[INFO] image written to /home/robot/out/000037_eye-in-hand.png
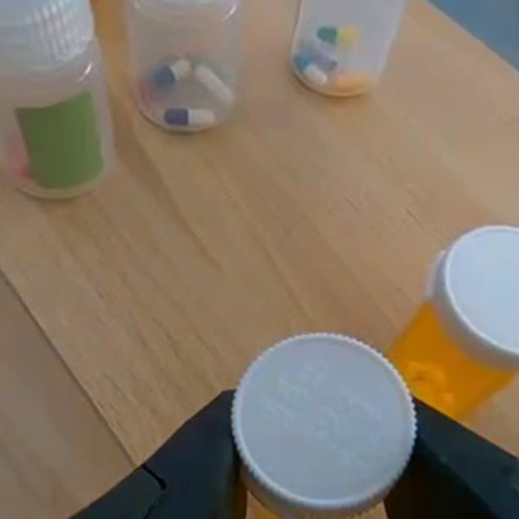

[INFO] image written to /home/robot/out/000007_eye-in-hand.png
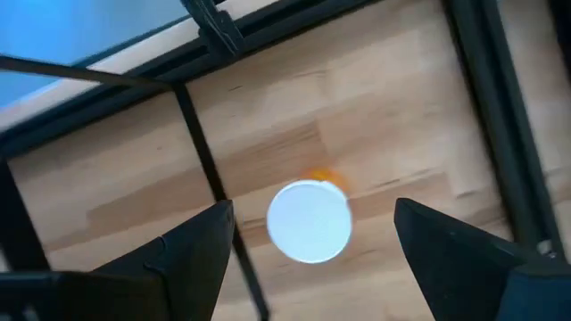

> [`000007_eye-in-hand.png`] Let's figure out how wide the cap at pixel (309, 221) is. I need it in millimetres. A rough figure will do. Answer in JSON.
{"answer_mm": 46}
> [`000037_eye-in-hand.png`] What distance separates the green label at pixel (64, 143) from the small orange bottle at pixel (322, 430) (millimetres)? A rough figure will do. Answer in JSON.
{"answer_mm": 113}
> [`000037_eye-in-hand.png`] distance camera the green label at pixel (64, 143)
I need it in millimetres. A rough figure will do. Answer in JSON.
{"answer_mm": 157}
